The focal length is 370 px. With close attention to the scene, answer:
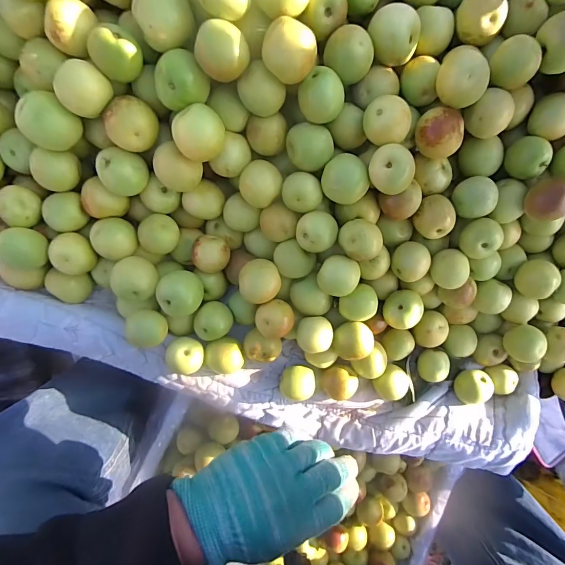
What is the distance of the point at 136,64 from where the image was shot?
286 millimetres

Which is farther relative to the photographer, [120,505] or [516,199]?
[516,199]

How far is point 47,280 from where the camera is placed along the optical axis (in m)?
0.35

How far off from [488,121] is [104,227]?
1.066 ft

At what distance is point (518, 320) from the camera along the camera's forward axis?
359 millimetres

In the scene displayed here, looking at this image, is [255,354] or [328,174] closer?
[328,174]

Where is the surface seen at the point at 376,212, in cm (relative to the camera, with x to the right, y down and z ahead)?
(8.4, -6.1, 32.9)

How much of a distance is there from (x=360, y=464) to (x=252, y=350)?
0.904 feet

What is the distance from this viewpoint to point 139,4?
0.871 ft

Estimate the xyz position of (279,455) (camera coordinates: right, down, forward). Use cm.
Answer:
(-0.1, 12.6, 26.6)

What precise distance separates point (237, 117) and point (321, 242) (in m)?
0.12

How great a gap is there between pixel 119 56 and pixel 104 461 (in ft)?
1.23

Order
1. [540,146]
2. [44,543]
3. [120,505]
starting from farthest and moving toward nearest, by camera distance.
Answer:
[540,146]
[120,505]
[44,543]

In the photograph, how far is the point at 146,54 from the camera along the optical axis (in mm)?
296

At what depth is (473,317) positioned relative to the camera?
0.37 meters

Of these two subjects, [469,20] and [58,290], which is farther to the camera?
[58,290]

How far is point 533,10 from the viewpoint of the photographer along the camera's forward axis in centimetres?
27.8

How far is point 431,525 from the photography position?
0.50m

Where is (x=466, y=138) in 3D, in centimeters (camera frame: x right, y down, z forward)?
(15.9, -12.3, 31.5)

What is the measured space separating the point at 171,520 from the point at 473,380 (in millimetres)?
305

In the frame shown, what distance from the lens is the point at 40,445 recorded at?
1.091ft

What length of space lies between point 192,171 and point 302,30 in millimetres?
130

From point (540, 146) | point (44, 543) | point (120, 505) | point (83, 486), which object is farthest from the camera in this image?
point (83, 486)
